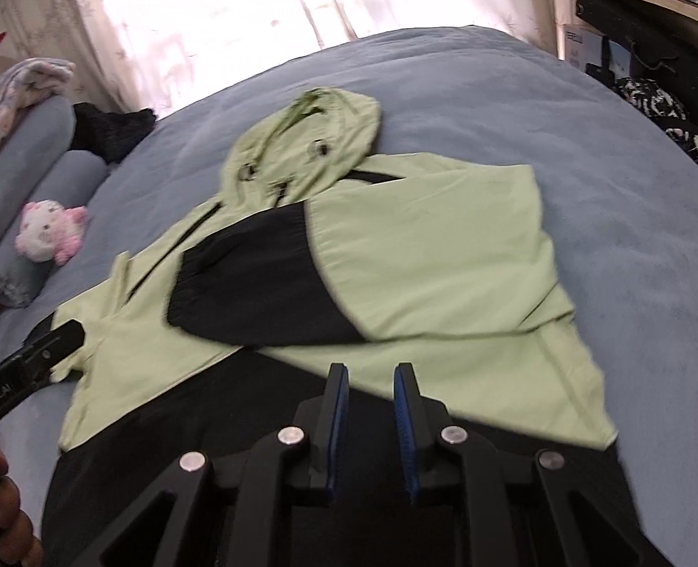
Query: The surface at (487, 416) is how far from the surface at (369, 373) (inches)? Digits only.
Result: 3.5
Query: Estimate the distance between the camera and the surface at (599, 305). I need it in inches. Digits only.
Result: 8.1
Query: Depth estimate for the surface at (167, 228), please. I need it in inches. Digits only.
Result: 19.0
